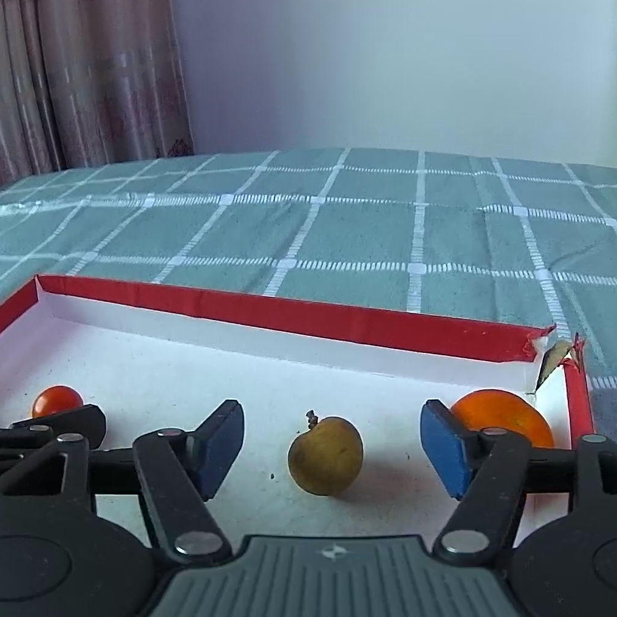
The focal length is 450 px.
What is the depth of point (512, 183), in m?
0.435
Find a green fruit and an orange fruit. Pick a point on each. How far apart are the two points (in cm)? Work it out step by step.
Green fruit: at (325, 456), depth: about 15.7 cm
Orange fruit: at (481, 410), depth: about 16.2 cm
Gap across the image: about 6.0 cm
Depth gap = 16.2 - 15.7 = 0.5 cm
Distance = sqrt(gap across the image^2 + depth gap^2) = sqrt(6.0^2 + 0.5^2) = 6.0 cm
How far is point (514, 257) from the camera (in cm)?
31.1
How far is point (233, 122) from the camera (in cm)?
118.6
